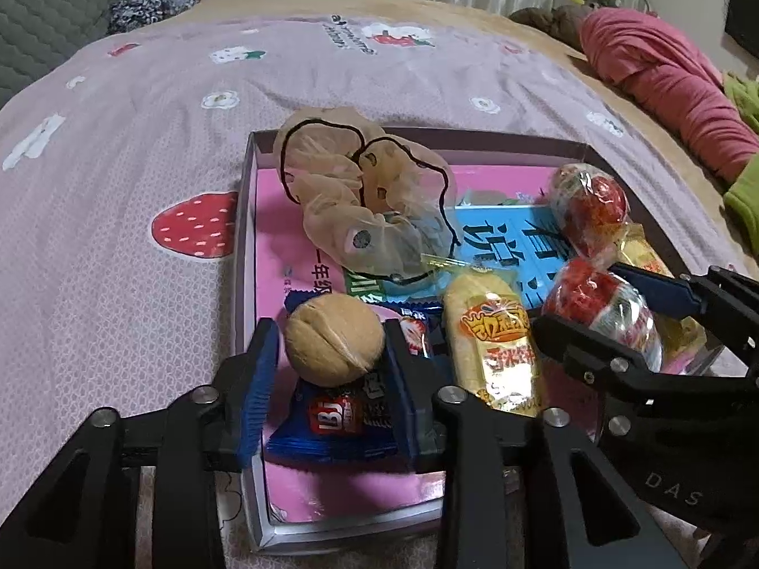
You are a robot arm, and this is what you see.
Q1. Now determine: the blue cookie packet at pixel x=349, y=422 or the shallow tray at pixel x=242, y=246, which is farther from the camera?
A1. shallow tray

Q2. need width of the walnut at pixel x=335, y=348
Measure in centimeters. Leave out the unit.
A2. 3.1

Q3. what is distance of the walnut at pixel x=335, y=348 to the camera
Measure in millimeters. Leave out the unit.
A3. 100

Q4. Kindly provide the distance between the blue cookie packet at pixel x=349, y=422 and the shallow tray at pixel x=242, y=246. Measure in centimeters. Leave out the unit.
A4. 9.5

